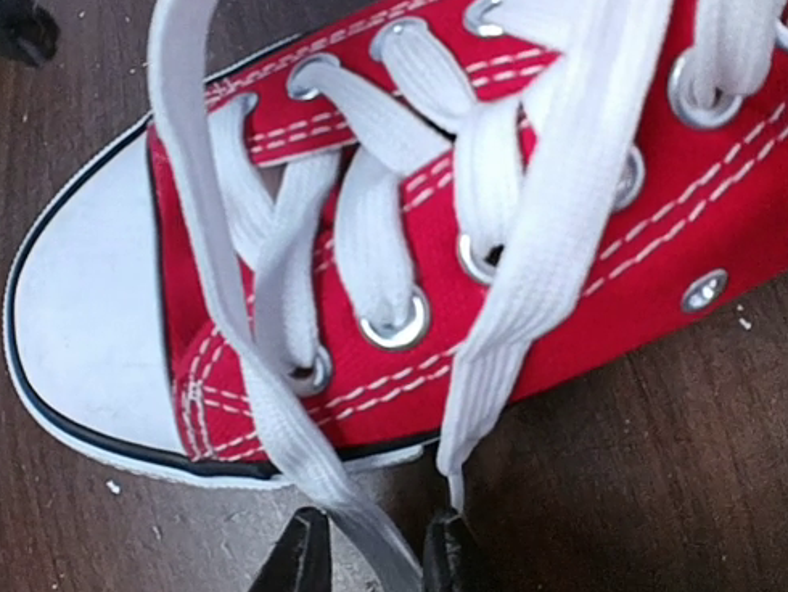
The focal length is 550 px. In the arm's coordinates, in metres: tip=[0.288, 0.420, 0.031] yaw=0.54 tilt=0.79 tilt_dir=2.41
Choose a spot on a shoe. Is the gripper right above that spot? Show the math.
Shoe: at (475, 189)
Spot straight below the gripper: (375, 530)
Gap right in the picture ≈ 0.025 m
Gap up in the picture ≈ 0.048 m
Picture right, in the arm's axes = (cos(yaw), sin(yaw)) = (cos(0.54), sin(0.54)) = (0.858, 0.514)
Picture up, in the arm's axes = (-sin(yaw), cos(yaw)) = (-0.514, 0.858)
Move = gap right · picture right + gap up · picture up = 0.025 · (0.858, 0.514) + 0.048 · (-0.514, 0.858) = (-0.003, 0.054) m
Target = tip + move = (0.288, 0.420) + (-0.003, 0.054) = (0.285, 0.474) m
Length of the move = √((-0.003)² + 0.054²) = 0.054 m
Lined up (within 0.02 m)? 0.054 ≥ 0.02, so no
